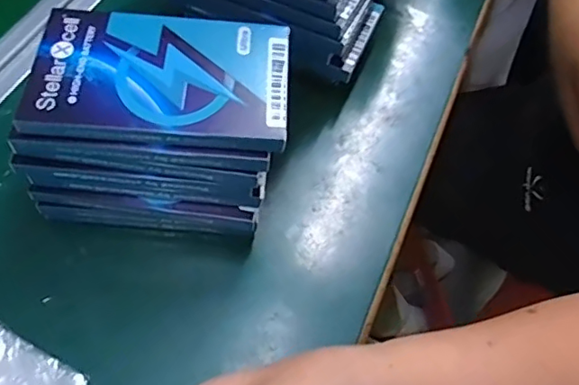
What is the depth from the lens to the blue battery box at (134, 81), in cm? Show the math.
Edges: (30, 72), (287, 90)
Actual size across the view: about 13.7 cm
Size in pixels = sqrt((287 - 30)^2 + (90 - 72)^2) = 258 px
Focal length: about 560 px
Depth = focal length * actual size / size in pixels = 560 * 13.7 / 258 = 29.7 cm
